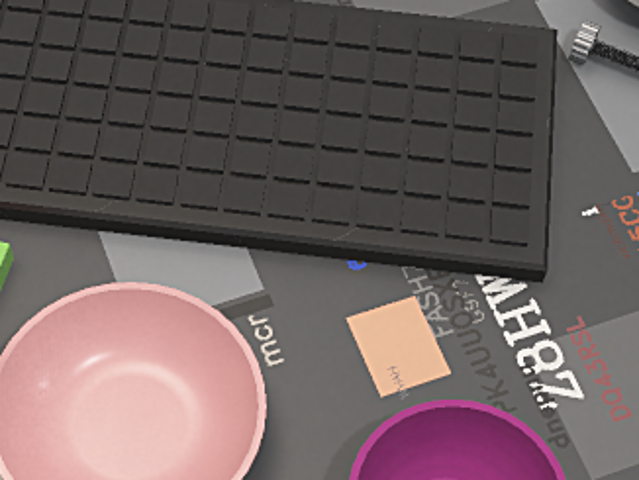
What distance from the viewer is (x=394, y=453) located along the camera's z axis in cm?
53.7

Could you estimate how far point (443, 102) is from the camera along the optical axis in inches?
24.63

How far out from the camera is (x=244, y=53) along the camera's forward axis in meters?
0.638

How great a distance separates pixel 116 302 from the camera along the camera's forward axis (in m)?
0.562
